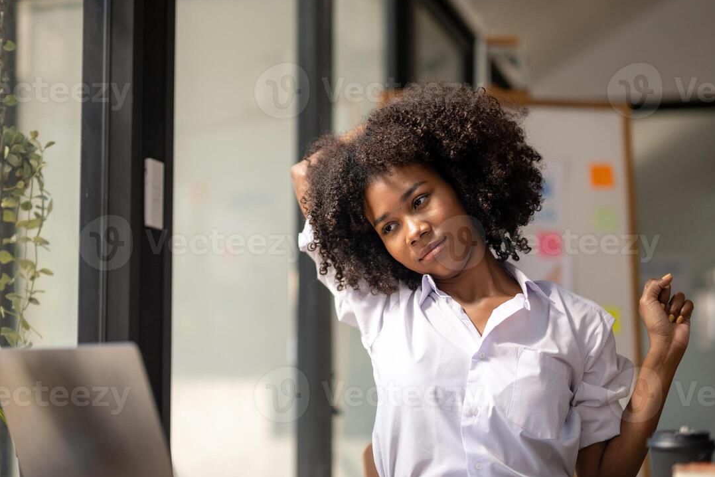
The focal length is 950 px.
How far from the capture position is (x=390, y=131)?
6.01 ft

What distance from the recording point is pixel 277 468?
302cm

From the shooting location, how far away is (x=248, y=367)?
284 cm

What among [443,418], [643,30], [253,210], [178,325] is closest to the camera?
[443,418]

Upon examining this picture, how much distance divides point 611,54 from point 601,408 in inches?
185

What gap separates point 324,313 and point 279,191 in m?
0.46

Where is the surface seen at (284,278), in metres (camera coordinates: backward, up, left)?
(-3.09, -0.13, 0.24)

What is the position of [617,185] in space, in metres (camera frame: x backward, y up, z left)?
(-3.87, 0.21, -1.05)

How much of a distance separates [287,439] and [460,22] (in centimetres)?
282

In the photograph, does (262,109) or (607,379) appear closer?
(607,379)

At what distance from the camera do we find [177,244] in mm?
2434

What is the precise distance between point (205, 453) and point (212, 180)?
0.76m

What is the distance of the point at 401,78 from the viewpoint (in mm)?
4074

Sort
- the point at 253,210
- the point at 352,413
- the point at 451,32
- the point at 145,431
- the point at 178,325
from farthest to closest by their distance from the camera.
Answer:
the point at 451,32 → the point at 352,413 → the point at 253,210 → the point at 178,325 → the point at 145,431

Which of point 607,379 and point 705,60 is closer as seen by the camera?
point 607,379

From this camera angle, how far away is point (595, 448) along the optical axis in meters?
1.72

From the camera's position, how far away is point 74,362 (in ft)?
3.73

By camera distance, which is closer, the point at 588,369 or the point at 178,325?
the point at 588,369

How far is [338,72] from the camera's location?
3.55 m

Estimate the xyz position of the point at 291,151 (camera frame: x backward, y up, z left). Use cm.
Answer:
(-311, 29, 22)

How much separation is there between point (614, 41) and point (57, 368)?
542 centimetres

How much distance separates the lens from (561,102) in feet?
12.8

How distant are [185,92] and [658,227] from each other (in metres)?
3.88
